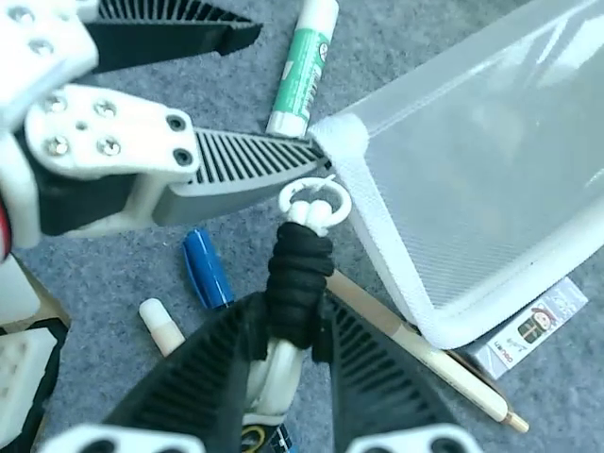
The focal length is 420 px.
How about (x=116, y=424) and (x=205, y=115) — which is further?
(x=205, y=115)

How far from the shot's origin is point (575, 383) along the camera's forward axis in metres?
0.209

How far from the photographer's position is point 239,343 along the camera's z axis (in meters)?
0.107

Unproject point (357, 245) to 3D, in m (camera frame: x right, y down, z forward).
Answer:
(0.023, 0.010, 0.219)

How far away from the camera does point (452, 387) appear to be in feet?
0.684

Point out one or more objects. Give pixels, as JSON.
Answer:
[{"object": "black zipper cord", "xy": [300, 265]}]

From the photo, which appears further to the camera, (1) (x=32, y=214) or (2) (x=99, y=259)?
(2) (x=99, y=259)

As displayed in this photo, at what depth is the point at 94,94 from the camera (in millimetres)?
105

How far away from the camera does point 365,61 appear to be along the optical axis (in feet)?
0.775

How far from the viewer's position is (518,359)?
19.7cm

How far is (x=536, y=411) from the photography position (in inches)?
8.17

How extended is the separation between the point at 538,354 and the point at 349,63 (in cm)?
18.0

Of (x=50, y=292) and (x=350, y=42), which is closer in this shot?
(x=50, y=292)

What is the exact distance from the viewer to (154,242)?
0.718 ft

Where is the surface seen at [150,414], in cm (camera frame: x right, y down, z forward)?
(-3.1, 3.5, 8.0)

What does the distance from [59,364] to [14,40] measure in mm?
167

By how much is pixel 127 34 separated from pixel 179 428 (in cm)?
12.1

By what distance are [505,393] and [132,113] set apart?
204 millimetres
